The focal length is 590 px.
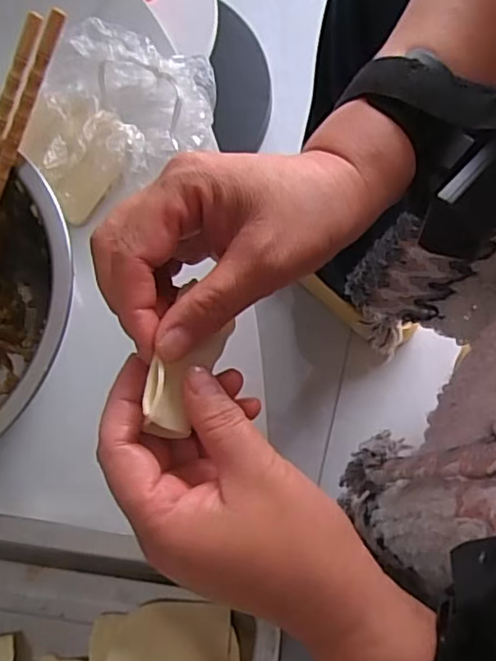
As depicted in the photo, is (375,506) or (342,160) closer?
(342,160)

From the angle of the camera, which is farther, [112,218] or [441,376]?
[441,376]

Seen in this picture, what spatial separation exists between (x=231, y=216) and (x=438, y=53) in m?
0.126

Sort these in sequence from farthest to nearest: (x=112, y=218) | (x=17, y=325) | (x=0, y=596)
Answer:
(x=17, y=325) > (x=0, y=596) > (x=112, y=218)

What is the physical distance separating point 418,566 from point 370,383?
38.7 centimetres

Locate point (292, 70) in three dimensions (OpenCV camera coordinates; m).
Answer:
(0.066, -0.371, 0.863)

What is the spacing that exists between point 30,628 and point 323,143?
0.288m

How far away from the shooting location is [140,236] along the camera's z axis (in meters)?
0.220

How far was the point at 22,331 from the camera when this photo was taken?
13.77 inches

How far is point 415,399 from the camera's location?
28.47 inches

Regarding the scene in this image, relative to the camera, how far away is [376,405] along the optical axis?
728 mm

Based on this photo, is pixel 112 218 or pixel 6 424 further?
pixel 6 424

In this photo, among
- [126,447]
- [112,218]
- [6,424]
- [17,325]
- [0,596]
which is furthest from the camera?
[17,325]

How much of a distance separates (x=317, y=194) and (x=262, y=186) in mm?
23

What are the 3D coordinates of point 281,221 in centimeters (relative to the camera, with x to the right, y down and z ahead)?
(1.3, -4.1, 22.5)

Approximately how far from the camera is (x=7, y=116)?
0.305 metres

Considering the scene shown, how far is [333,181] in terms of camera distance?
24.0 cm

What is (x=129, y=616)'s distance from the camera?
296mm

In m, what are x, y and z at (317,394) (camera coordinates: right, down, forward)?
(0.088, 0.083, 0.730)

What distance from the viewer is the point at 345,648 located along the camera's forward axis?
0.197 meters

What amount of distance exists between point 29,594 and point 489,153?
31.6 centimetres

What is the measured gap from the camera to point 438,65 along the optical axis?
0.849 feet

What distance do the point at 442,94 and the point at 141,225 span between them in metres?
0.139
